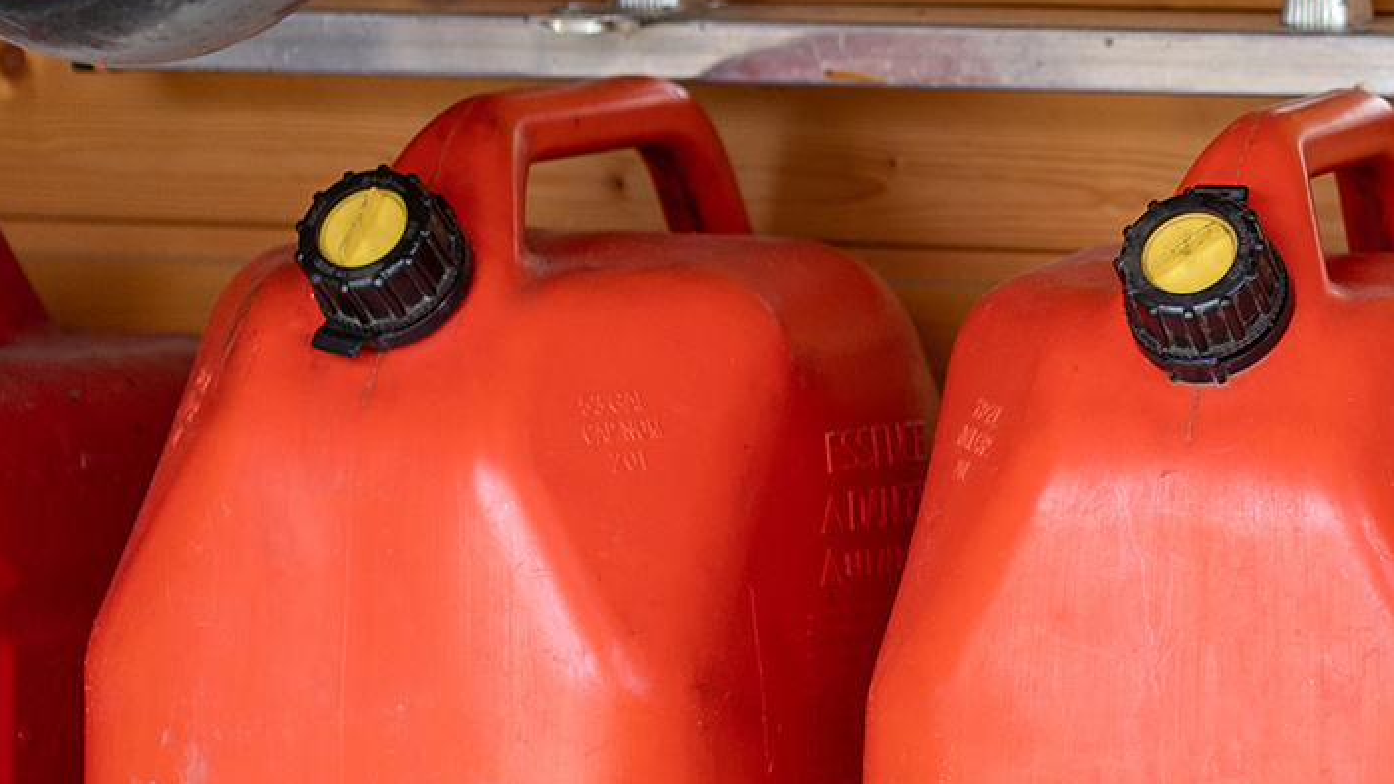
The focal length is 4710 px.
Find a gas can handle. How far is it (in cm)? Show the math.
Pixel: (567, 130)
Edge pixels: (392, 166), (726, 154)
Apparent size = sqrt((726 - 392)^2 + (166 - 154)^2) = 334 px
Actual size ≈ 11.9 cm
Distance = focal length * actual size / apparent size = 4710 * 11.9 / 334 = 167.8 cm
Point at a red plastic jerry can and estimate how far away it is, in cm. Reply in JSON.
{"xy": [508, 665], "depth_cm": 160.5}
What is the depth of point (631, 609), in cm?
160.8
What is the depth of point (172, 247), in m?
1.947
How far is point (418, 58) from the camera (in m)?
1.867
